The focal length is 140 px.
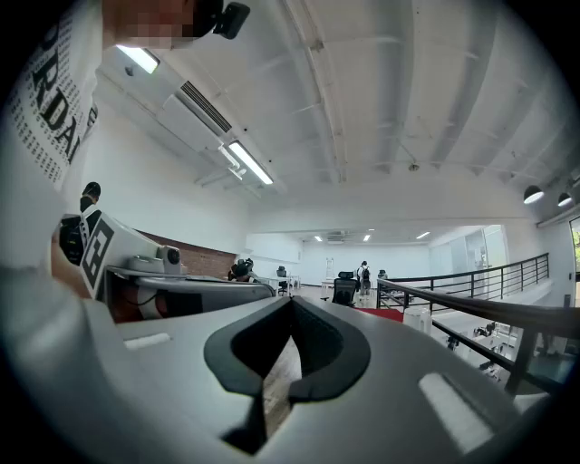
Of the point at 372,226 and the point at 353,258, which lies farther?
the point at 353,258

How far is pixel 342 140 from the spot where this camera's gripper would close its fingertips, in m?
2.751

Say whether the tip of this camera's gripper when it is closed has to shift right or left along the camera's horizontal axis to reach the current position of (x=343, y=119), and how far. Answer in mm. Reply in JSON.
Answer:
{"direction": "right", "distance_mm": 846}

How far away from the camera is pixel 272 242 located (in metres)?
5.188

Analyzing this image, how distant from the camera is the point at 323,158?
2586mm

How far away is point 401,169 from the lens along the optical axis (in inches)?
101.39

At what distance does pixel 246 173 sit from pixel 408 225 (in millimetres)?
3851

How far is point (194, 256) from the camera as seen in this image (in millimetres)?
2581

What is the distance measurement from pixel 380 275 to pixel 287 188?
15.816ft

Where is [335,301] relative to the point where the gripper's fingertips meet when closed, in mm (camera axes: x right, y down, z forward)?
(841, 1287, 2282)

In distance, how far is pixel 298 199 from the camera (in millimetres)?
3518

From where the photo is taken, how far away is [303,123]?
1.883 metres

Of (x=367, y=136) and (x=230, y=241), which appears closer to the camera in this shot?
(x=367, y=136)

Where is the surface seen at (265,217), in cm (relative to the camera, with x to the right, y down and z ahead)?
(-77.3, -41.4, 381.6)

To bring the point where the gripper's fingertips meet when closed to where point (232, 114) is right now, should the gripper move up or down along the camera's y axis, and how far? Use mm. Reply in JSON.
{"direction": "up", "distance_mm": 1892}

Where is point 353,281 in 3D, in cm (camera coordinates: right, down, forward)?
(116.1, 94.0, 236.2)

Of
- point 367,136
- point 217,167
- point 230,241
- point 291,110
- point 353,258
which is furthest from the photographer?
point 353,258

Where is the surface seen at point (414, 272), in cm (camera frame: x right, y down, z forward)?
(535.1, 178.6, 465.6)

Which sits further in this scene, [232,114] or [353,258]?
[353,258]

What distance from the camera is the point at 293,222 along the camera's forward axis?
344.0cm

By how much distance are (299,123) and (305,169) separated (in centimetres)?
114.9

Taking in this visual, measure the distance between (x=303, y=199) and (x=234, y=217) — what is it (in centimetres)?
192.2

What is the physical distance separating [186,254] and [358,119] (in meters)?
4.083

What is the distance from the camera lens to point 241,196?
148.62 inches

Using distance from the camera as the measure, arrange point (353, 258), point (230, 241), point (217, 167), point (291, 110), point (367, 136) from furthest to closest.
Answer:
point (353, 258) > point (230, 241) > point (217, 167) > point (367, 136) > point (291, 110)

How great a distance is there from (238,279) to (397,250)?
6.402 metres

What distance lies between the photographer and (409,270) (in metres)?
4.804
